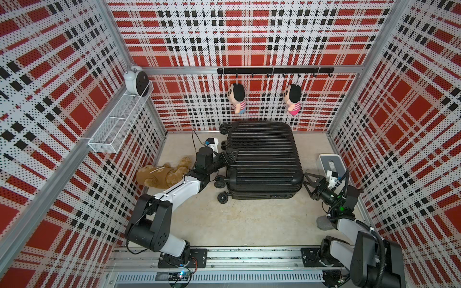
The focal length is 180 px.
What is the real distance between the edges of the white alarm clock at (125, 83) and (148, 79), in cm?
11.9
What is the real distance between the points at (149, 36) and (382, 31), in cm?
105.2
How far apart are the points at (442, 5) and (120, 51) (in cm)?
125.2
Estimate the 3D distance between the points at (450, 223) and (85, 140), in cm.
125.6
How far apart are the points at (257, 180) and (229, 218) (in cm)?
26.3
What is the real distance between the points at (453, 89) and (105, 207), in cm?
132.2
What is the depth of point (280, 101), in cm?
111.1
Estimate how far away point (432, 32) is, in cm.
61.3
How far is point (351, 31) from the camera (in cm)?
80.0
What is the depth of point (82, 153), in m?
0.598
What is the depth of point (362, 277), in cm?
41.2
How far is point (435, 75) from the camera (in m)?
0.606
